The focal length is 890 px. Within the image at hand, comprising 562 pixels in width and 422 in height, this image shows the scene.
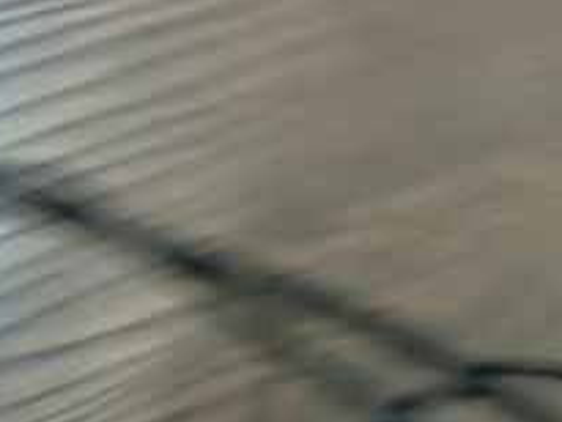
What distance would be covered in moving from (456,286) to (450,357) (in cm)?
2.9

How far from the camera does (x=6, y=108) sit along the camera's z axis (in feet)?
0.794

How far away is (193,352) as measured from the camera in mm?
273

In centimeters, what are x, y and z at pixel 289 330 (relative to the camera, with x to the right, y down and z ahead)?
(0.3, 4.1, 29.9)

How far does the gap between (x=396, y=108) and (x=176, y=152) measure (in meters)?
0.102

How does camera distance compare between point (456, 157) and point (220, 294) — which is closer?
point (220, 294)

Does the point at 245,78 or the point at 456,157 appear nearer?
the point at 245,78

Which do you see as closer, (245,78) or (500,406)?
(245,78)

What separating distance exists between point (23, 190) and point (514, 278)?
0.736ft

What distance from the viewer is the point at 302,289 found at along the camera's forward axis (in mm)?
304

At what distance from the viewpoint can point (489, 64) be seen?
38.3cm

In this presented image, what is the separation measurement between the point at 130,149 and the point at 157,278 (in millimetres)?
38

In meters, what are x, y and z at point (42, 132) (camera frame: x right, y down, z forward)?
(-0.064, -0.020, 0.248)

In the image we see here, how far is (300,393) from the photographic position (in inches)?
11.80

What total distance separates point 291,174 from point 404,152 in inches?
2.31

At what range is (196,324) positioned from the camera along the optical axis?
0.902ft

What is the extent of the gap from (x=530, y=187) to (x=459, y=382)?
9.9 centimetres

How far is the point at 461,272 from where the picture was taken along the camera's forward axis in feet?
1.186

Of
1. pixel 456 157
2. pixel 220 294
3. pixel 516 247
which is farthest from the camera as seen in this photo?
pixel 516 247

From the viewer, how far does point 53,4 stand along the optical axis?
253 millimetres

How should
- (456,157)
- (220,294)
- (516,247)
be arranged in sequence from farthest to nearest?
(516,247), (456,157), (220,294)

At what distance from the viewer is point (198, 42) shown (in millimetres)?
284

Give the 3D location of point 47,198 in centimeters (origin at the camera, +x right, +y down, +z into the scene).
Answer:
(-6.3, -0.3, 24.7)
